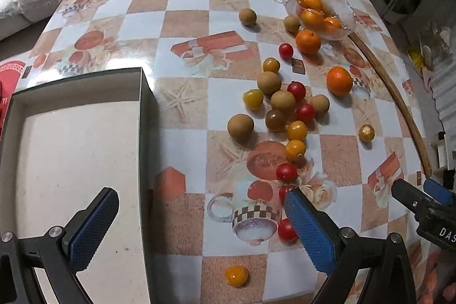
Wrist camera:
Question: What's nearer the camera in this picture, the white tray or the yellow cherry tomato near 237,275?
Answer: the yellow cherry tomato

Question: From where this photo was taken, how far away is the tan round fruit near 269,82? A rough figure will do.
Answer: 20 centimeters

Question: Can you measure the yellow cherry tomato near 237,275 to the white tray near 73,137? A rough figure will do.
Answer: 22 centimeters

